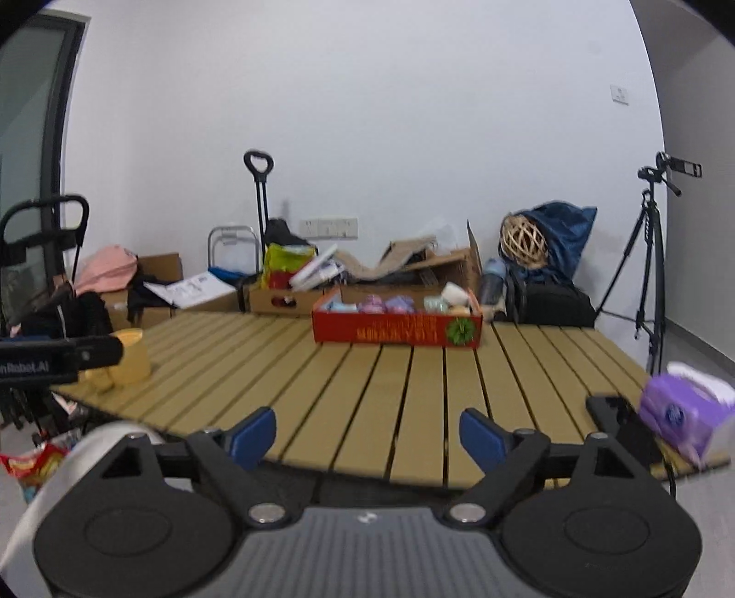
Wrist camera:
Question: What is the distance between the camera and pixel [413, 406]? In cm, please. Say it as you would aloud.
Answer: Forty-five centimetres.

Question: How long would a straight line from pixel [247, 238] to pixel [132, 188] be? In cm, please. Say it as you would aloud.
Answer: Ninety centimetres.

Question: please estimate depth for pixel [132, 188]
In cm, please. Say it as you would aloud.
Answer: One hundred forty-nine centimetres.

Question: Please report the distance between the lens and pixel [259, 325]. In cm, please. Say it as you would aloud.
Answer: Seventy-nine centimetres.

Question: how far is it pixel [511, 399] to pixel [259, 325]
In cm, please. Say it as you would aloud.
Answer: Fifty-eight centimetres.

